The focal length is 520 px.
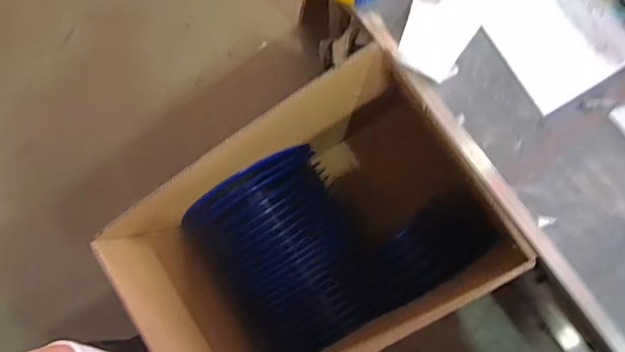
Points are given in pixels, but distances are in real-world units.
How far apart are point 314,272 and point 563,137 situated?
1.688ft

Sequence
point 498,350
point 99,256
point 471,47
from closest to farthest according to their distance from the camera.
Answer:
point 99,256 → point 471,47 → point 498,350

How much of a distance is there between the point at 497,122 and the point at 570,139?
127 millimetres

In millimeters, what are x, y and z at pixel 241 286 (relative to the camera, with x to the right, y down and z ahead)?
(-143, 222, 1032)

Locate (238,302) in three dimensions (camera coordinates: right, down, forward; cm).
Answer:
(-14.7, 25.3, 102.8)

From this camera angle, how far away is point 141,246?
93.2 cm

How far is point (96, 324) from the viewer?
1.420 metres

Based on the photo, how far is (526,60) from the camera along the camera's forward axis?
3.134ft

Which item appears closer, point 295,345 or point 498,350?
point 295,345

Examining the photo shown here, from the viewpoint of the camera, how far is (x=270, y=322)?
3.376 ft

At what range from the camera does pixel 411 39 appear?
930 mm

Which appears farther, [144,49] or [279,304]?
[144,49]

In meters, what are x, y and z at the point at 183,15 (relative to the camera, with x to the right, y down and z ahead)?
(-0.367, -0.452, 1.499)

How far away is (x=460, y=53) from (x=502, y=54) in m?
0.079

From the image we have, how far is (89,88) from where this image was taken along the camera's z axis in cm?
149.3

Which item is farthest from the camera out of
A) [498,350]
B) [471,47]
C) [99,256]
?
[498,350]

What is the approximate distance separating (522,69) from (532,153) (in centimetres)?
15.3

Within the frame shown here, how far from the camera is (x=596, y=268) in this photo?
0.905m

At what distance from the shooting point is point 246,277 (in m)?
1.033

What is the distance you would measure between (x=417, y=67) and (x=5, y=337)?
4.208 feet

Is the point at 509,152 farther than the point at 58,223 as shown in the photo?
No

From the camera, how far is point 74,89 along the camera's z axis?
149.3 cm

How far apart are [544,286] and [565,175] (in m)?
0.444
